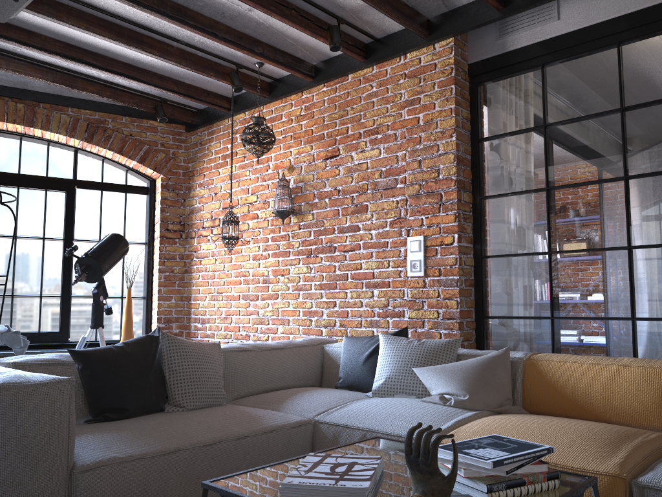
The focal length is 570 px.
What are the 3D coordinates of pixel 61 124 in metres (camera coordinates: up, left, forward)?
(1.12, 2.36, 5.02)

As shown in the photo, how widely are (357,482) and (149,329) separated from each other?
4.42m

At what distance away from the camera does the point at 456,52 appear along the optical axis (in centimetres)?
363

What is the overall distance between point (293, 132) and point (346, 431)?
2.71m

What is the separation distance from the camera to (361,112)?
13.4 feet

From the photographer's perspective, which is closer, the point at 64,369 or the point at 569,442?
the point at 569,442

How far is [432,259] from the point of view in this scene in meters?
3.61

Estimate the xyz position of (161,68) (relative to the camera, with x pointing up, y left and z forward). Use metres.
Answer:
(1.43, 1.32, 4.47)

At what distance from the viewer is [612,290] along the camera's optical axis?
3.07 metres

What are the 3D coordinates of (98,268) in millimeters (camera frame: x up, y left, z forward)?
(-122, 1699, 4190)

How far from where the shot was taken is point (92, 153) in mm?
5354

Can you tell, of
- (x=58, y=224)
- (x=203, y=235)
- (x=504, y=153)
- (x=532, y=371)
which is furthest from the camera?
(x=58, y=224)

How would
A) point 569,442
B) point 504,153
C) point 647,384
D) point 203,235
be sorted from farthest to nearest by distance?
1. point 203,235
2. point 504,153
3. point 647,384
4. point 569,442

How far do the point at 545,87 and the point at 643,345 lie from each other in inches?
61.5

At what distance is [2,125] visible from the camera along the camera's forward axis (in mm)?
4875

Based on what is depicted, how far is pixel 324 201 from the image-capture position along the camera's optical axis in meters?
4.28

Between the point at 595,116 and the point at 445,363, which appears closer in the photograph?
the point at 445,363

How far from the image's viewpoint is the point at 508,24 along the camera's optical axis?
3.65 meters

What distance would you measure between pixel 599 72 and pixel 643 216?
85 centimetres

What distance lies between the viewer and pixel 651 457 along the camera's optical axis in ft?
6.72

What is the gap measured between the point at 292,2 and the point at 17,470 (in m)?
2.91

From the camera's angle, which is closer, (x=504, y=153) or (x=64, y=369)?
(x=64, y=369)

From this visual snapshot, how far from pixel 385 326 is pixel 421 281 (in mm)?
411
